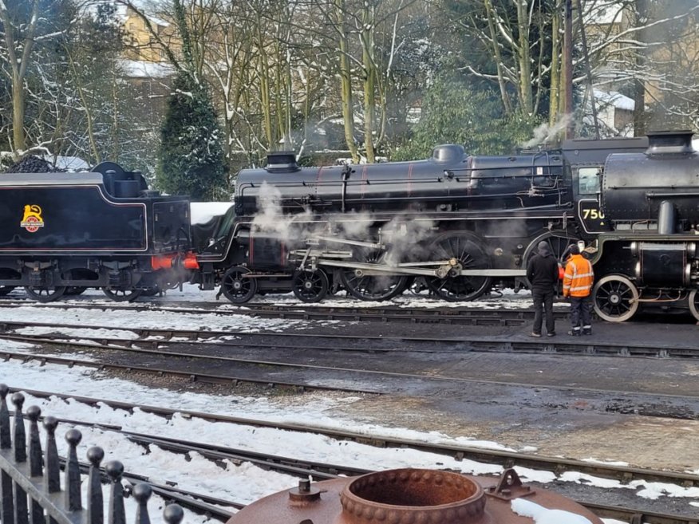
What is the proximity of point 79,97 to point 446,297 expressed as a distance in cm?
2374

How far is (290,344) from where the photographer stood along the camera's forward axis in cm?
1251

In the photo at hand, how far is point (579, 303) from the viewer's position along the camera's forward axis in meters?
12.4

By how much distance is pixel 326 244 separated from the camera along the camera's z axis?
55.5ft

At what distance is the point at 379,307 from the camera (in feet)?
51.8

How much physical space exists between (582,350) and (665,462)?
191 inches

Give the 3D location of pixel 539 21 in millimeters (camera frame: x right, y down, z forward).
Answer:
(5828, -7380, 24625)

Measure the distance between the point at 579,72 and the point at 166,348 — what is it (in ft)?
62.4

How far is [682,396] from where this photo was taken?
854cm

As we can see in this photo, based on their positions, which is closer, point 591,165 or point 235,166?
point 591,165

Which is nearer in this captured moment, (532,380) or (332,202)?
(532,380)

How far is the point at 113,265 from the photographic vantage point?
18.0 m

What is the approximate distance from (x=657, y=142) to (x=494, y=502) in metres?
12.5

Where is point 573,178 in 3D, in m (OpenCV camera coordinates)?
(4.24, -1.59, 15.23)

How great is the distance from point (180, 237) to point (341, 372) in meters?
10.0

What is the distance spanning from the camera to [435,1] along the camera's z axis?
27.0 meters

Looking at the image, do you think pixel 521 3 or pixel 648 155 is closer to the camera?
pixel 648 155

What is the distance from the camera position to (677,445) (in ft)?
22.9

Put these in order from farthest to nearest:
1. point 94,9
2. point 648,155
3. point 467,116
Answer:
point 94,9
point 467,116
point 648,155

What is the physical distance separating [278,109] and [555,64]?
35.9 ft

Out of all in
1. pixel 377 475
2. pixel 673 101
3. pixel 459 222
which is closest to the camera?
pixel 377 475

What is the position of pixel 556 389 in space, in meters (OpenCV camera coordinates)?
(2.32, 1.43, 9.01)

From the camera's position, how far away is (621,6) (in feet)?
80.8
